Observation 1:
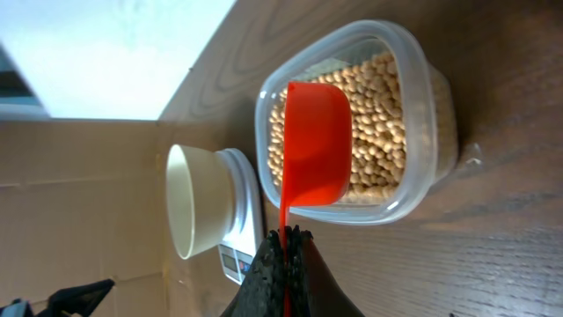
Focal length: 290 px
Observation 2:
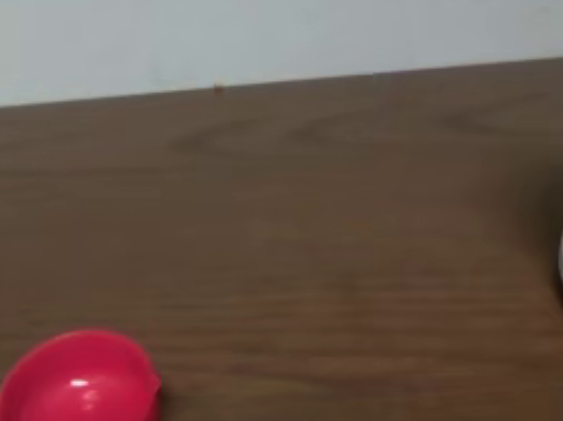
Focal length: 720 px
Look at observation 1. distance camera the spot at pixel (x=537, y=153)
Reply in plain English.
The spot at pixel (x=537, y=153) is at a depth of 153 mm.
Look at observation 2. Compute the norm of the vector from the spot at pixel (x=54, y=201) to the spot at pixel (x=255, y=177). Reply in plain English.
A straight line from the spot at pixel (x=54, y=201) to the spot at pixel (x=255, y=177) would be 134 mm long.
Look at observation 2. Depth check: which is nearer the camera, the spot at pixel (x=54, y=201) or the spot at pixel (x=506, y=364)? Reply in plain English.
In the depth comparison of the spot at pixel (x=54, y=201) and the spot at pixel (x=506, y=364), the closer one is the spot at pixel (x=506, y=364).
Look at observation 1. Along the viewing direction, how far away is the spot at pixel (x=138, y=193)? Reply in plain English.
The spot at pixel (x=138, y=193) is at a depth of 1103 mm.
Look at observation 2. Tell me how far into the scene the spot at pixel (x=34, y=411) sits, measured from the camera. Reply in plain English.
The camera is separated from the spot at pixel (x=34, y=411) by 299 mm.
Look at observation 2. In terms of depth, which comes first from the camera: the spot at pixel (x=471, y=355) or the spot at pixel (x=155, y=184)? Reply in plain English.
Depth-wise, of the spot at pixel (x=471, y=355) and the spot at pixel (x=155, y=184), the nearer is the spot at pixel (x=471, y=355).
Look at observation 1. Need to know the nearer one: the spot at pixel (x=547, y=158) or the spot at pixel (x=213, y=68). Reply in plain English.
Checking the spot at pixel (x=547, y=158) against the spot at pixel (x=213, y=68), the one with less depth is the spot at pixel (x=547, y=158).
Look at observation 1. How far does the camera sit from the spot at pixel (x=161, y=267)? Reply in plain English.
The picture puts the spot at pixel (x=161, y=267) at a depth of 1116 mm.
